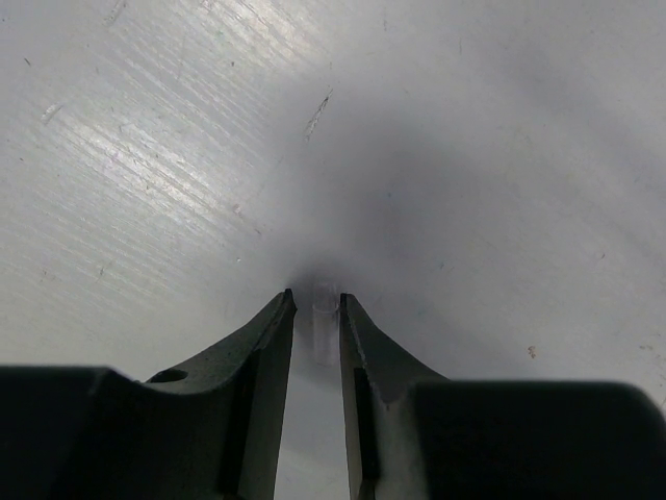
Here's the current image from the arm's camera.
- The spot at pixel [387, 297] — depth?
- 15.4 cm
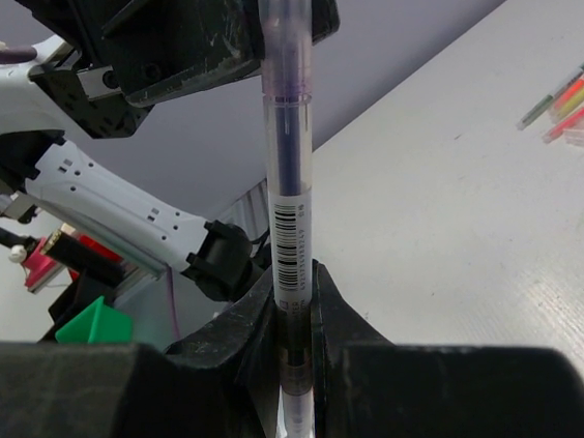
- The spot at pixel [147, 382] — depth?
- 3.3 cm
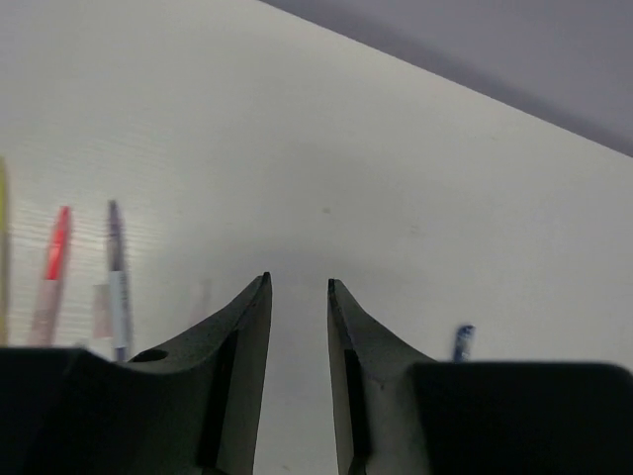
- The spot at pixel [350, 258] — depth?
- 31.5 cm
